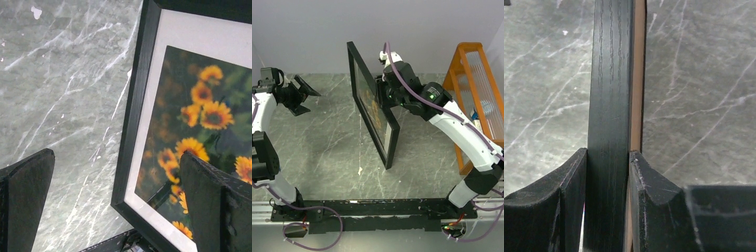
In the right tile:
At what distance from the camera does the point at (749,24) appear, in centimetres?
Answer: approx. 48.1 centimeters
How far is the point at (751,23) from me, looking through this camera, in centimetres?
Answer: approx. 48.1 centimeters
the depth at the point at (583,81), in centimetres?
Answer: approx. 50.3 centimeters
Where along the depth axis is the point at (513,44), counting from the camera, in centimetres?
Answer: approx. 52.7 centimeters
